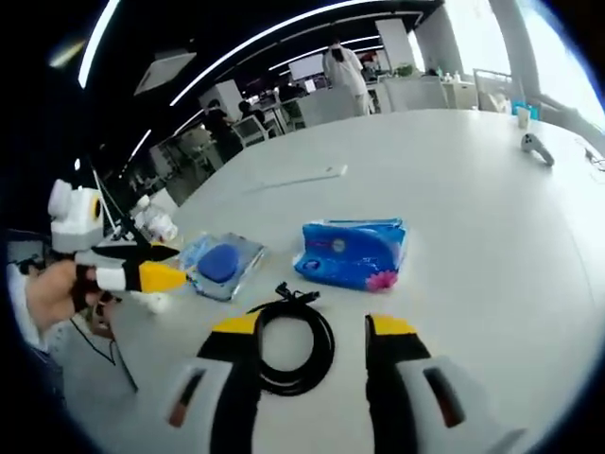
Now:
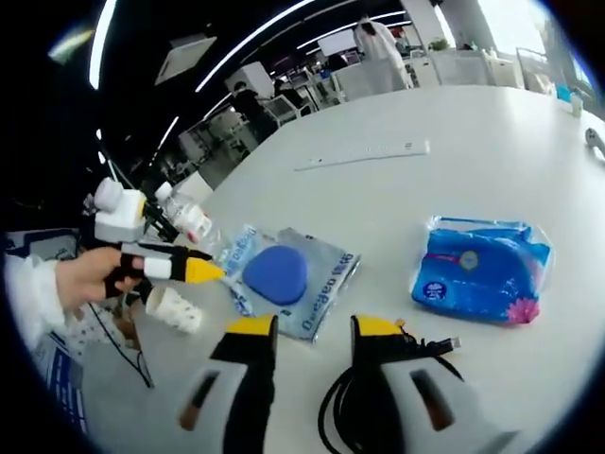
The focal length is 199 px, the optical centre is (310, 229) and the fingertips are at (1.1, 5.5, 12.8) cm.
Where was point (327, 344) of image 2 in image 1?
[241, 301]
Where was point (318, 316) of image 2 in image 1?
[237, 285]
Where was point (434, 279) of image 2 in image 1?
[312, 258]
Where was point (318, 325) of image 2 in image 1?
[235, 289]
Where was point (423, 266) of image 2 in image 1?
[307, 251]
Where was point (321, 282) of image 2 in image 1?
[244, 264]
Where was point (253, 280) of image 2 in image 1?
[204, 268]
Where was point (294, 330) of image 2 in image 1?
[224, 296]
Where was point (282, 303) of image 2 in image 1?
[220, 281]
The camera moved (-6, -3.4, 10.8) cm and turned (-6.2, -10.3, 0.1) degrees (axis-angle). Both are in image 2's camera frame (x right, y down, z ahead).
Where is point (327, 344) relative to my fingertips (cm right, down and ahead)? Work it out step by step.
Same point in image 1: (241, 301)
Lens distortion: too large to triangulate
Depth ≈ 16.4 cm
Right of the camera ≈ 1.6 cm
Down from the camera ≈ 10.8 cm
Offset = (right, down, depth) − fingertips = (1.6, 10.8, 16.4) − (1.1, 5.5, 12.8) = (0.5, 5.3, 3.6) cm
Between the fingers? no
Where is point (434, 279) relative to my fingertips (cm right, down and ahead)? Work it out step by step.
Same point in image 1: (312, 258)
Lens distortion: too large to triangulate
Depth ≈ 14.6 cm
Right of the camera ≈ 10.8 cm
Down from the camera ≈ 4.4 cm
Offset = (right, down, depth) − fingertips = (10.8, 4.4, 14.6) − (1.1, 5.5, 12.8) = (9.7, -1.1, 1.8) cm
Between the fingers? no
